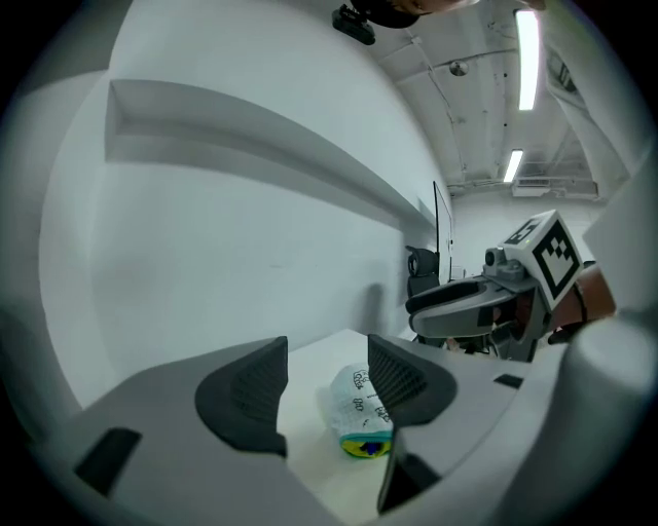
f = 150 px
Where along the depth axis is the point at (x=343, y=210), counting from the camera? Round it.
~74 centimetres

How distant is the point at (x=346, y=267) from the point at (x=319, y=168)? Round it.
~48 centimetres

What's the camera's distance to the point at (x=317, y=261)? Round it.
~64 centimetres

Find the depth of the point at (x=319, y=168). Round it.
~62 centimetres

How long would a straight line from the point at (x=231, y=270) to the point at (x=322, y=210) be? Round it.
~43 centimetres

